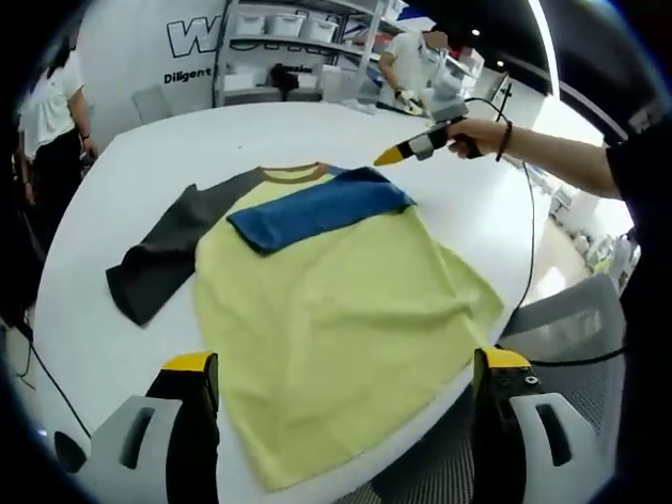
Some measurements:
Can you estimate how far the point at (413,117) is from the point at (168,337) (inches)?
roughly 67.5 in
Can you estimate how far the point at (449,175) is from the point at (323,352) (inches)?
roughly 24.0 in
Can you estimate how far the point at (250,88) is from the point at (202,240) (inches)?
roughly 80.4 in
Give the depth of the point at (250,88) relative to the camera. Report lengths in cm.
roughly 153.7 cm
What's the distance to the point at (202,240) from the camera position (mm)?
roughly 242 mm
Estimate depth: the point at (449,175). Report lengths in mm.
roughly 580 mm
